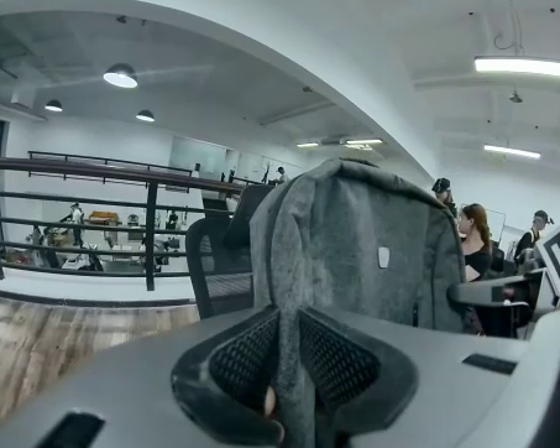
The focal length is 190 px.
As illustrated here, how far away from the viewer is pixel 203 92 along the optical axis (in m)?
4.379

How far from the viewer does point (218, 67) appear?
331.2 centimetres

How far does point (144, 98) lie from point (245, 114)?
10.596 ft

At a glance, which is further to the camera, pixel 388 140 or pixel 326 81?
pixel 388 140

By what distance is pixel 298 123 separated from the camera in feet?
18.453

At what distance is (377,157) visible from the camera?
18.511ft

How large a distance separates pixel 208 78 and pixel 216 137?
81.81 inches

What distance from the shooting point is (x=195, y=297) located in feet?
1.421

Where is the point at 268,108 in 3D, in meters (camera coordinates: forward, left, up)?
(5.139, 0.368, 3.565)

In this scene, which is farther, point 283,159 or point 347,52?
point 283,159

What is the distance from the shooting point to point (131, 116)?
439.4 centimetres

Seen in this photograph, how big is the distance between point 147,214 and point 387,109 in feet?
10.653

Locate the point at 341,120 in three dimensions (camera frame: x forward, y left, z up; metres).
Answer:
(4.761, -1.783, 2.985)

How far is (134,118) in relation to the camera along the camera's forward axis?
4.480m

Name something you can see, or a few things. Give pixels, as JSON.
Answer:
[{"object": "black railing", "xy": [79, 203]}]

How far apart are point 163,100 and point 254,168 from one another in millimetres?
3788

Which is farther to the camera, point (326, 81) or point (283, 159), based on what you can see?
point (283, 159)

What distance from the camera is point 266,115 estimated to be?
224.17 inches
